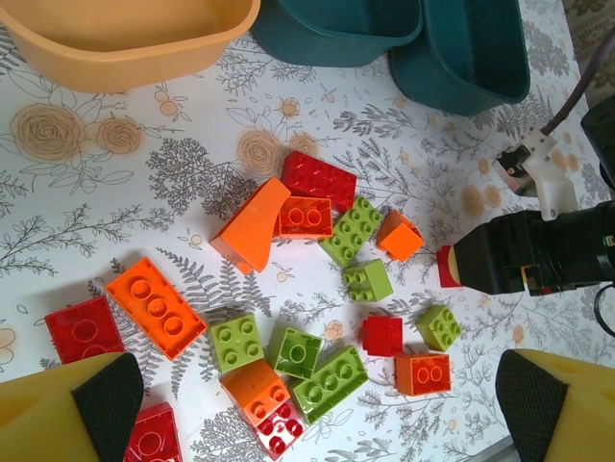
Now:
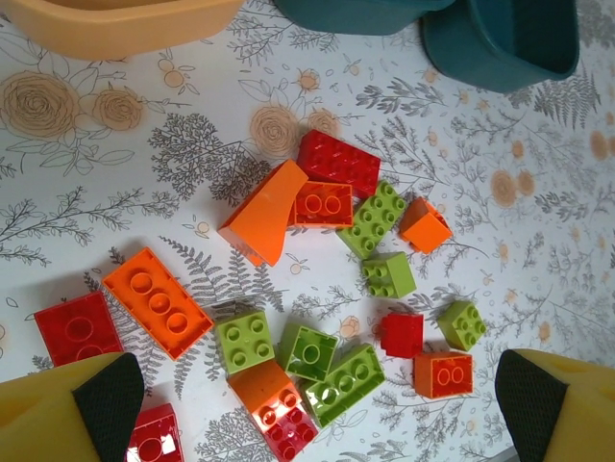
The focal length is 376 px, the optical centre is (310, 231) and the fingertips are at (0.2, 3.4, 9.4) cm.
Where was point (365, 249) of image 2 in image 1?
[345, 258]
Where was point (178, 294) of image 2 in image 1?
[174, 300]
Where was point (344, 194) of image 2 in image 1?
[324, 208]
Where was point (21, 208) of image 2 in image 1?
[32, 223]
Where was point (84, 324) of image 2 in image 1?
[89, 326]
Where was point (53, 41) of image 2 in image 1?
[63, 78]
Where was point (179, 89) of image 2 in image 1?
[173, 117]
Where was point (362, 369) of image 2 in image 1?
[346, 369]
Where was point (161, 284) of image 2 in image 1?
[159, 290]
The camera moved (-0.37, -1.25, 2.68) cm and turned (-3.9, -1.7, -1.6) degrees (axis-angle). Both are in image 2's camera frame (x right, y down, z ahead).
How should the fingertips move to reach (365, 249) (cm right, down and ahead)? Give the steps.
Match in image 1: (345, 258)
Lens distortion: small, but the parallax is too slight for a reliable depth
Estimated depth ≈ 29.3 cm
Right of the camera = (x - centre x) * depth / focal length = (365 - 310) * 29.3 / 376 = 4.3 cm
Down from the camera = (y - centre y) * depth / focal length = (249 - 231) * 29.3 / 376 = 1.4 cm
Offset = (right, down, depth) - fingertips = (4.3, 1.4, 29.3) - (0.2, 3.4, 9.4) = (4.1, -2.0, 19.9) cm
Between the fingers? no
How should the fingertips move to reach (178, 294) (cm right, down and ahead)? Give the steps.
Match in image 1: (174, 300)
Lens distortion: small
Without the rotation = (174, 300) rotated by (3.9, 1.7, 1.6) degrees = (186, 270)
Shift in y = 270 - 294 = -24 px
Pixels from centre = 270 - 231 = 39 px
Depth = (focal length * move down - pixels from centre * move ahead) / shift = (376 * (-1.25) - 39 * 2.68) / (-24) = (-470 - 104.52) / (-24) = -574.52 / (-24) = 23.9 cm
Right of the camera = (x - centre x) * depth / focal length = (178 - 310) * 23.9 / 376 = -8.4 cm
Down from the camera = (y - centre y) * depth / focal length = (294 - 231) * 23.9 / 376 = 4.0 cm
Offset = (right, down, depth) - fingertips = (-8.4, 4.0, 23.9) - (0.2, 3.4, 9.4) = (-8.6, 0.6, 14.5) cm
Between the fingers? no
